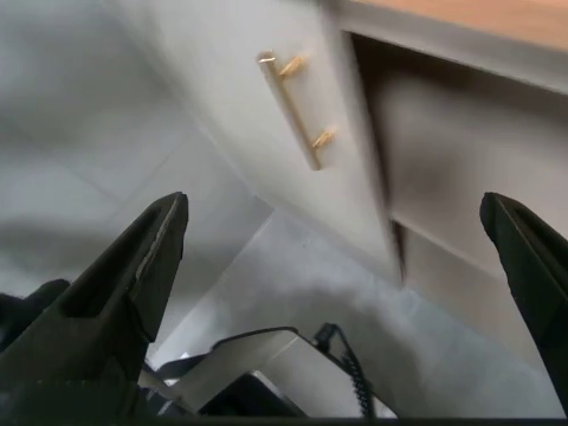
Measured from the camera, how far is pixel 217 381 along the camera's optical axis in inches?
28.38

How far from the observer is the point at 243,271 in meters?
1.039

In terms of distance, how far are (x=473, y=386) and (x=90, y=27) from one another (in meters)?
0.870

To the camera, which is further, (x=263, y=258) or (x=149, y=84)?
(x=263, y=258)

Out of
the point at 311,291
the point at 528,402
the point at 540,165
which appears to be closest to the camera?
the point at 540,165

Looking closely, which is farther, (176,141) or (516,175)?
(176,141)

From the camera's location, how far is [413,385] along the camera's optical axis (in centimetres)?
76.9

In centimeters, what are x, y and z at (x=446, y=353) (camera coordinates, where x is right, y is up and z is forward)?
(33.2, -28.5, 76.8)

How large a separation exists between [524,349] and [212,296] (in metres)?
0.708

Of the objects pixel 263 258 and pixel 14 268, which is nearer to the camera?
pixel 14 268

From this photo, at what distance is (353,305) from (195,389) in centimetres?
38.2

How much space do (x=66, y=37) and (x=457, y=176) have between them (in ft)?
1.804

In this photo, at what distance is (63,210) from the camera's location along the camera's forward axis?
644mm

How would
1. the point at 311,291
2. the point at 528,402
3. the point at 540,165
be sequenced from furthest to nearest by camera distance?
the point at 311,291
the point at 528,402
the point at 540,165

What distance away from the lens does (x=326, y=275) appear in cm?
96.0

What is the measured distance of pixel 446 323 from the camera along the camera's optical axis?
2.609 ft

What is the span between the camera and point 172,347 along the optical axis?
102.4cm

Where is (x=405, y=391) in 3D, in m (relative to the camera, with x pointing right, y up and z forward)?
(0.247, -0.361, 0.771)

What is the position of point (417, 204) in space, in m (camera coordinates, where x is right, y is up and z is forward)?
(0.186, 0.013, 0.530)

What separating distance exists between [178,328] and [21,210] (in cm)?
51.4

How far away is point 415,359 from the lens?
31.04 inches

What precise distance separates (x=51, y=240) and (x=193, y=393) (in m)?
0.362

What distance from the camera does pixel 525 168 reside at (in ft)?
1.585
